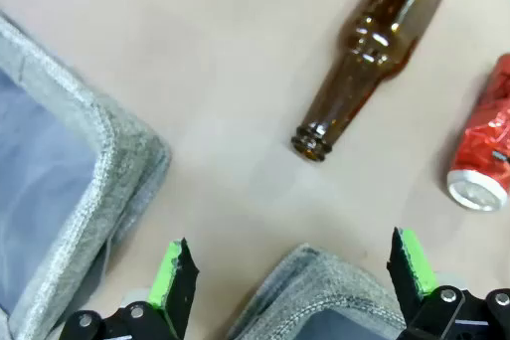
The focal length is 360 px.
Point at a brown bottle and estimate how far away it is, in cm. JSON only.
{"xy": [375, 48], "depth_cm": 22.6}
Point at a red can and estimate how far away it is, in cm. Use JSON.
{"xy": [495, 131], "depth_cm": 23.3}
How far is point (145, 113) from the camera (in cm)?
24.6
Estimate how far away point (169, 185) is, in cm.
24.4
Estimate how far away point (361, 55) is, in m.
0.228
